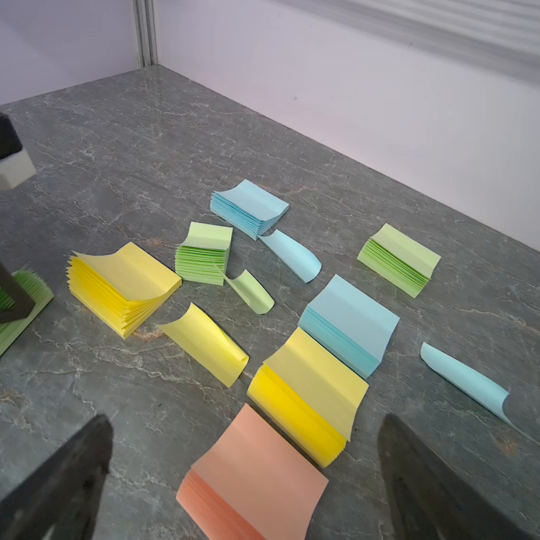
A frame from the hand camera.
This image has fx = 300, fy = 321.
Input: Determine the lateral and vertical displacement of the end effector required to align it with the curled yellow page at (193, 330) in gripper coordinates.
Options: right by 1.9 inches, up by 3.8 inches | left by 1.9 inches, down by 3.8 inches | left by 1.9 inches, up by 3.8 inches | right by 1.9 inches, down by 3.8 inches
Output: left by 1.9 inches, down by 3.8 inches
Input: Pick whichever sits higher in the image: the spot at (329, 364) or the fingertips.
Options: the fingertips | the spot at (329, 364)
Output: the spot at (329, 364)
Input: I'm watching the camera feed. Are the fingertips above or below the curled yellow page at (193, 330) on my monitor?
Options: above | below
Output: below
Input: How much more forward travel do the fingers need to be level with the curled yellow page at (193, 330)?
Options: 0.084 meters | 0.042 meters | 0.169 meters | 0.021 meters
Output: 0.169 meters
